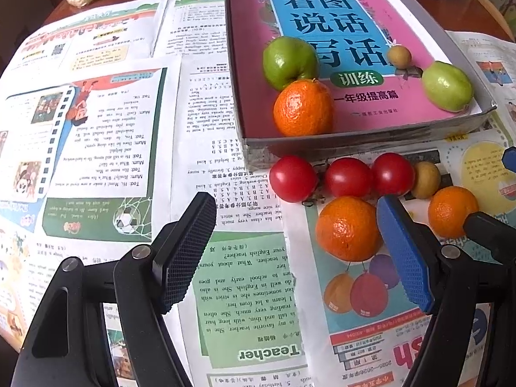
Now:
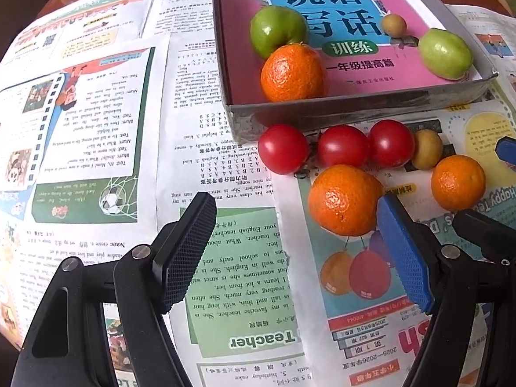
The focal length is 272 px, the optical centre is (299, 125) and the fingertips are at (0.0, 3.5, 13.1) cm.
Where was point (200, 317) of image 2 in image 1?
[211, 331]
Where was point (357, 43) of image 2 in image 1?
[364, 74]
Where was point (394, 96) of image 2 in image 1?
[397, 130]
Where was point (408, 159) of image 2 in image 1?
[408, 189]
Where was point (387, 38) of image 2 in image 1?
[393, 69]
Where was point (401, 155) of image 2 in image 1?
[401, 186]
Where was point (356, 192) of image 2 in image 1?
[360, 223]
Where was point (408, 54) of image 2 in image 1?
[412, 85]
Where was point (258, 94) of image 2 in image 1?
[271, 127]
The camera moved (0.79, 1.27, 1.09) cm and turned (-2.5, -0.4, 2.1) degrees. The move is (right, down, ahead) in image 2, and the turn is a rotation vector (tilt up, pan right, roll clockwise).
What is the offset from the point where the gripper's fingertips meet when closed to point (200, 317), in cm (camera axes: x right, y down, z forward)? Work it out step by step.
In image 1: (211, 331)
Lens distortion: too large to triangulate
Estimated depth ≈ 11.4 cm
Right of the camera ≈ -5.4 cm
Down from the camera ≈ 10.5 cm
Offset = (right, down, depth) - fingertips = (-5.4, 10.5, 11.4) - (0.0, 3.5, 13.1) = (-5.4, 7.0, -1.7) cm
Would closing now pinch that exact spot? no
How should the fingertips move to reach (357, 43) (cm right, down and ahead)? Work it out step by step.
In image 1: (364, 74)
Lens distortion: too large to triangulate
Estimated depth ≈ 22.9 cm
Right of the camera ≈ 5.2 cm
Down from the camera ≈ -7.3 cm
Offset = (right, down, depth) - fingertips = (5.2, -7.3, 22.9) - (0.0, 3.5, 13.1) = (5.2, -10.8, 9.8) cm
Would closing now pinch that exact spot? no
